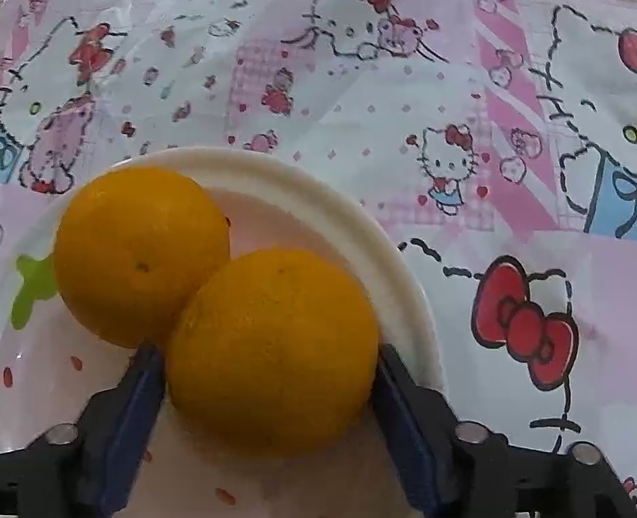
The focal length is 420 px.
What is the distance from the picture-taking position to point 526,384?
0.120 metres

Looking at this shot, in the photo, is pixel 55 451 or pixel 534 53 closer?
pixel 55 451

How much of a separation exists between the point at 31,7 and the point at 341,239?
0.298 metres

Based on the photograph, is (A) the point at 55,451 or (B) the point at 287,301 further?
(B) the point at 287,301

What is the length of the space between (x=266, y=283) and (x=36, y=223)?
12.8 cm

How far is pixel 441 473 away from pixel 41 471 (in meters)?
0.074

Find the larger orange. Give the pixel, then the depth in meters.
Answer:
(141, 251), 0.117 meters

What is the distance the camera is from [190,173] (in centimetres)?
15.7

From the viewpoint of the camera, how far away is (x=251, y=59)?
171 mm

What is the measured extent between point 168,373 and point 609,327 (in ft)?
0.471

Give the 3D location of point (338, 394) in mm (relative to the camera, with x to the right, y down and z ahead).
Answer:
(5, 33, 97)

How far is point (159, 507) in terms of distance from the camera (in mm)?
129

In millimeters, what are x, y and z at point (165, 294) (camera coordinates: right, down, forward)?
(-47, 11, 121)

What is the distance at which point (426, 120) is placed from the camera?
0.534ft

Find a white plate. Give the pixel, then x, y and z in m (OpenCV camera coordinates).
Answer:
(407, 285), at (0.028, 0.008, 0.128)

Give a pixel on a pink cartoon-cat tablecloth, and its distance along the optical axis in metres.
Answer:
(586, 137), 0.145 metres

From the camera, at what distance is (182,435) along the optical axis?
0.140 m

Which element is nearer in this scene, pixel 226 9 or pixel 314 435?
pixel 314 435

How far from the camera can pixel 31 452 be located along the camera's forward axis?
61 mm

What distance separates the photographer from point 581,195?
5.40 inches
